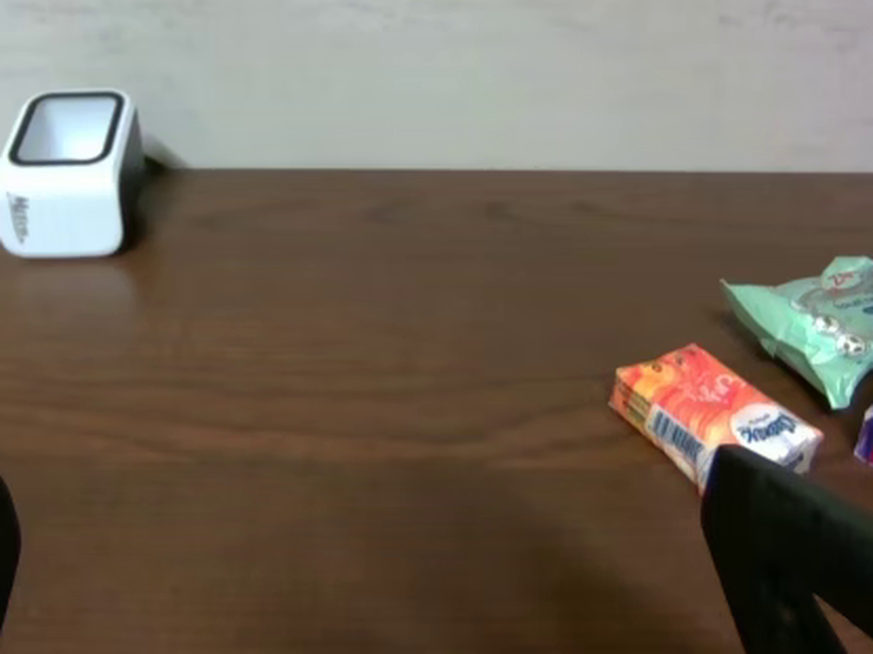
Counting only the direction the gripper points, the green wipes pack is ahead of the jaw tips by 242mm.
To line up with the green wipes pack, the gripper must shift right.
